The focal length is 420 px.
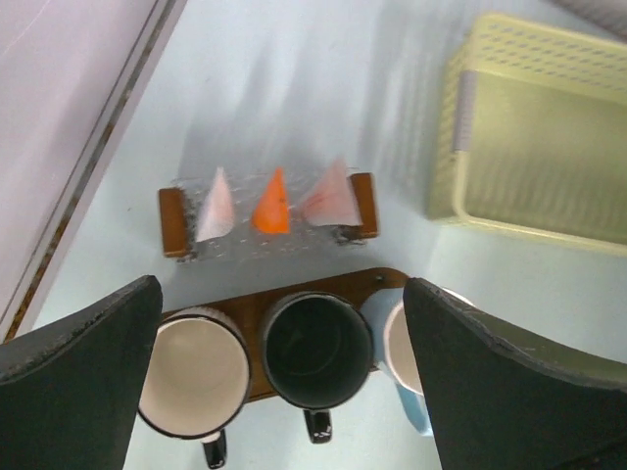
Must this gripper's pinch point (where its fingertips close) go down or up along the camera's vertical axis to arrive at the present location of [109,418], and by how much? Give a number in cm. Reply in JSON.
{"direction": "down", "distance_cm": 2.7}

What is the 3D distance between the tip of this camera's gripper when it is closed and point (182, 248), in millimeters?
224

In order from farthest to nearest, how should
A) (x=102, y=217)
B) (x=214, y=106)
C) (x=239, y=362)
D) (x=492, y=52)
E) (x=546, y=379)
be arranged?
(x=492, y=52), (x=214, y=106), (x=102, y=217), (x=239, y=362), (x=546, y=379)

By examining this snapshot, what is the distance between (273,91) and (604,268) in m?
0.439

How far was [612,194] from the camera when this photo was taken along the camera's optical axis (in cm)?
52.8

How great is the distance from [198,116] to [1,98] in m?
0.182

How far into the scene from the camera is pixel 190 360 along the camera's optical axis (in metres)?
0.310

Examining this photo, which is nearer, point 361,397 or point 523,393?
point 523,393

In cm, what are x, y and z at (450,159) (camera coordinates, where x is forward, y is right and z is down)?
(43.2, 13.6, -7.6)

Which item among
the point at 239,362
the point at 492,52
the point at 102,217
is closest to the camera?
the point at 239,362

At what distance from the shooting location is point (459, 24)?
0.513 meters

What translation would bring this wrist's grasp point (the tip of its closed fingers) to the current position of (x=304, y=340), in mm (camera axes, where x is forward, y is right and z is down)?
(258, 2, 82)

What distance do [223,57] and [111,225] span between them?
21.6cm

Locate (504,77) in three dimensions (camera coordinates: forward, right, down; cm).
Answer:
(51.4, 22.5, -18.7)

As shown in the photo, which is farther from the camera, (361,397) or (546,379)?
(361,397)

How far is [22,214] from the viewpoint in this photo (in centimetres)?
39.1

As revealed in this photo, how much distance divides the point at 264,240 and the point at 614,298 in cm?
42.0

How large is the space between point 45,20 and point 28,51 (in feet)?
0.093

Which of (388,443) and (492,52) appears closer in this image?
(388,443)

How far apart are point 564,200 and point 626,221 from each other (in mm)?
84

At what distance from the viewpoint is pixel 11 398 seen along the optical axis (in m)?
0.066

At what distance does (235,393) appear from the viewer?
0.308 metres

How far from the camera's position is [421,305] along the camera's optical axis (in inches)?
5.22

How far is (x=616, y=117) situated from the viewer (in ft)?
1.772

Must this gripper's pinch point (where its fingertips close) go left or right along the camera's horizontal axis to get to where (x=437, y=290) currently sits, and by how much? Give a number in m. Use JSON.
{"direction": "right", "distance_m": 0.048}

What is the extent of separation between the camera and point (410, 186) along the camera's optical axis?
48.0 cm

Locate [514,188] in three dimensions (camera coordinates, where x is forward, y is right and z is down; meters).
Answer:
(0.502, 0.232, -0.054)
